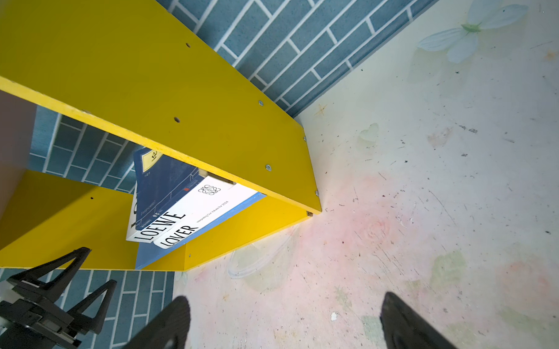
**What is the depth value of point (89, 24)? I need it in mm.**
I'd estimate 193 mm.

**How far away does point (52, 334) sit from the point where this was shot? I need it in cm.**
I'd say 25.2 cm.

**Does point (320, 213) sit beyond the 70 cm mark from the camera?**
no

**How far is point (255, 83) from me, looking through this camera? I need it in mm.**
It's 470 mm away.

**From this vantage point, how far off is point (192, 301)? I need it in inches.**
Approximately 22.8 in.

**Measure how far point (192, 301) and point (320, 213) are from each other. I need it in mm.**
My estimate is 469 mm.

